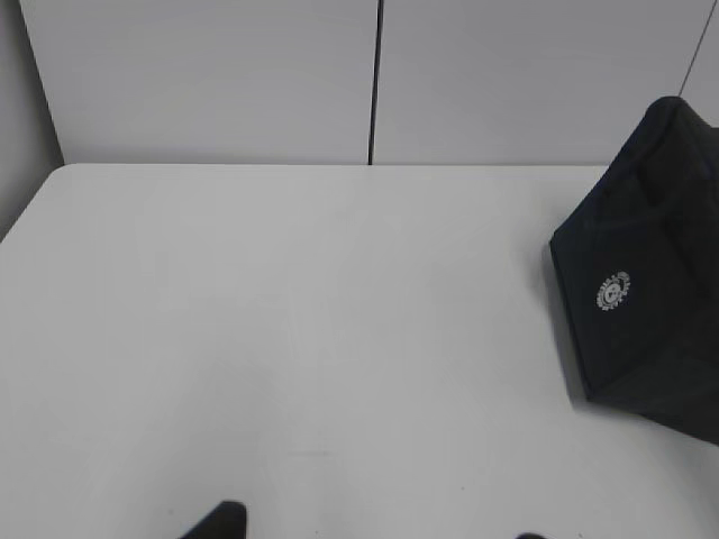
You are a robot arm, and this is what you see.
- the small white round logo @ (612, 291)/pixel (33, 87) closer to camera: The small white round logo @ (612, 291).
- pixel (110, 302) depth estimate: 48.5cm.
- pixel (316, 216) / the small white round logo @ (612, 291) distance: 29.1cm.
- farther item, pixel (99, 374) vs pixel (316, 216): Pixel (316, 216).
